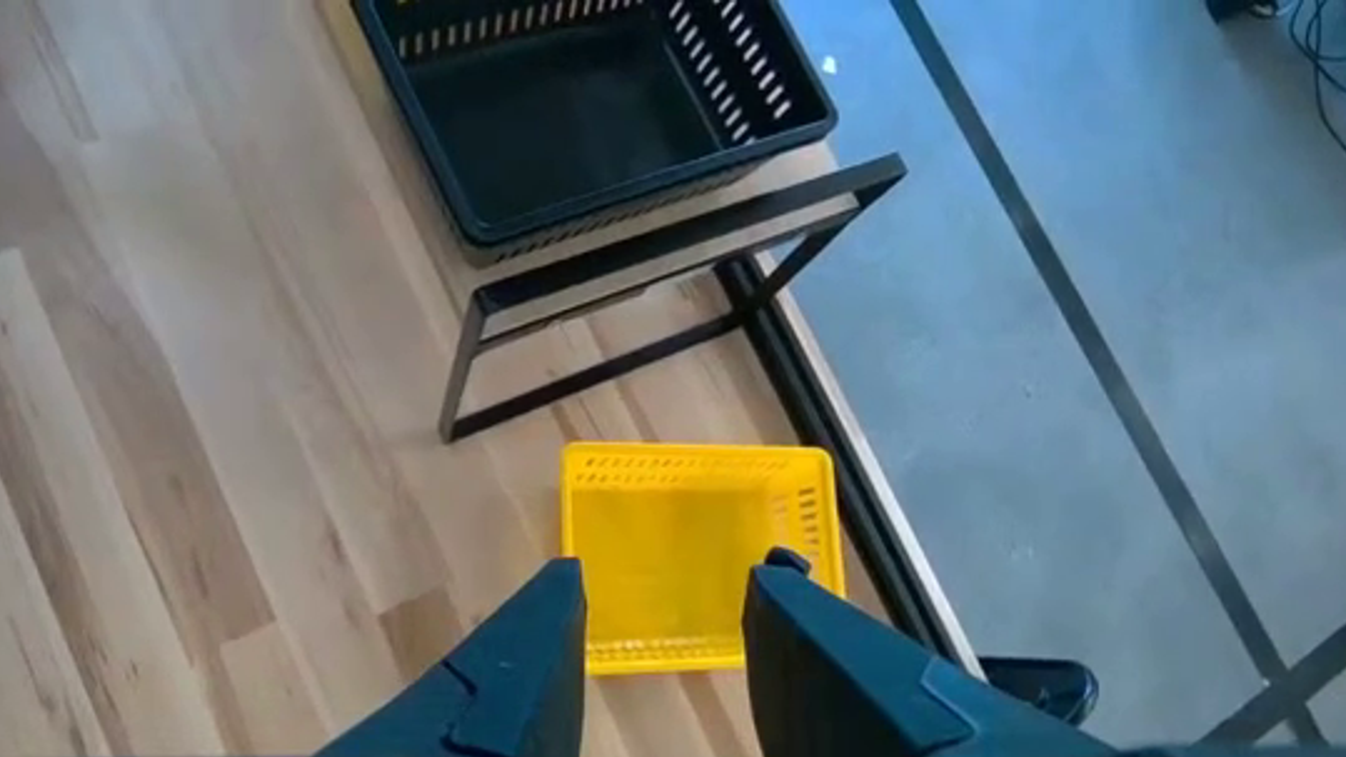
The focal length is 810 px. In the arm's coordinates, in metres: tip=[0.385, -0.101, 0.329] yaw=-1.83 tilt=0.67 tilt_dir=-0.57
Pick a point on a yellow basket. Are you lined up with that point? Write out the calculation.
Yellow basket: at (682, 513)
Spot straight below the gripper: (460, 653)
Error right in the picture ≈ 0.125 m
Error up in the picture ≈ 0.082 m
Picture right, in the arm's axes = (cos(yaw), sin(yaw)) = (cos(-1.83), sin(-1.83)) = (-0.256, -0.967)
Picture up, in the arm's axes = (-sin(yaw), cos(yaw)) = (0.967, -0.256)
Move = error right · picture right + error up · picture up = 0.125 · (-0.256, -0.967) + 0.082 · (0.967, -0.256) = (0.047, -0.142) m
Goal = tip + move = (0.385, -0.101) + (0.047, -0.142) = (0.432, -0.243) m
Length of the move = √(0.047² + (-0.142)²) = 0.150 m
Lined up (within 0.02 m)? 0.150 ≥ 0.02, so no
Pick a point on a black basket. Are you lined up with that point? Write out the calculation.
Black basket: at (593, 108)
Spot straight below the gripper: (460, 653)
Error right in the picture ≈ 0.033 m
Error up in the picture ≈ 0.229 m
Picture right, in the arm's axes = (cos(yaw), sin(yaw)) = (cos(-1.83), sin(-1.83)) = (-0.256, -0.967)
Picture up, in the arm's axes = (-sin(yaw), cos(yaw)) = (0.967, -0.256)
Move = error right · picture right + error up · picture up = 0.033 · (-0.256, -0.967) + 0.229 · (0.967, -0.256) = (0.213, -0.091) m
Goal = tip + move = (0.385, -0.101) + (0.213, -0.091) = (0.598, -0.192) m
Length of the move = √(0.213² + (-0.091)²) = 0.232 m
Lined up (within 0.02 m)? 0.232 ≥ 0.02, so no
